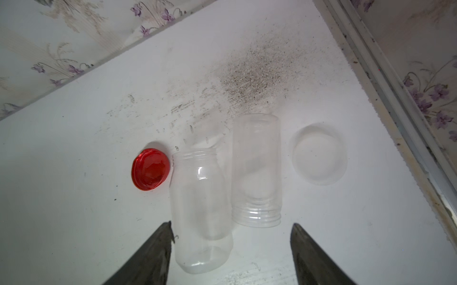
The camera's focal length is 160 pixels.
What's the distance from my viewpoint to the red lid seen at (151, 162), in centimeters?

I'd say 26.9 centimeters.

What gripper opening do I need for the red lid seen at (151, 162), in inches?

Probably around 2.6 inches.

